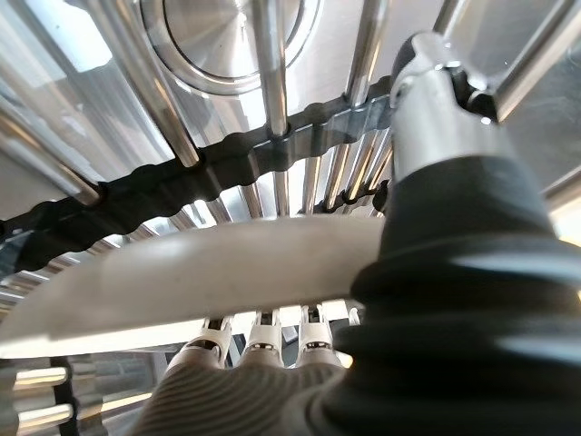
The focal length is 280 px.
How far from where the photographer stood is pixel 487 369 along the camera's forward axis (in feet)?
0.136

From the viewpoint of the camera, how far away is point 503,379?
0.041m

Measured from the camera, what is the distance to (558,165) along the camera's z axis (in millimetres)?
355

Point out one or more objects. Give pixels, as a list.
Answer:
- round drain [212,35]
- plate [200,272]
